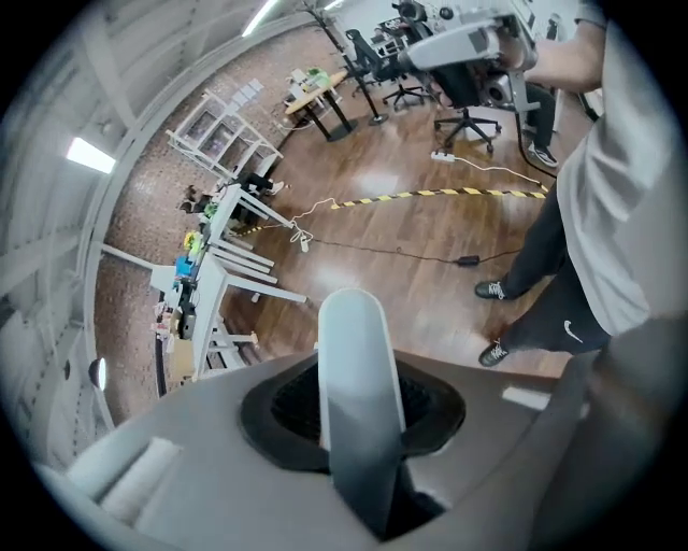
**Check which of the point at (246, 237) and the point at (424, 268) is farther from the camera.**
point at (246, 237)

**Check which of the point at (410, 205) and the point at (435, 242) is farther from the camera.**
point at (410, 205)

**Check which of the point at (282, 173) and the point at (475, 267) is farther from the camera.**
point at (282, 173)

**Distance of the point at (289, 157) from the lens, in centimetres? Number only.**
275

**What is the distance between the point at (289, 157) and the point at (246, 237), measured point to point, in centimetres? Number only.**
179

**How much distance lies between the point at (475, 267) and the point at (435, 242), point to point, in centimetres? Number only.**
31

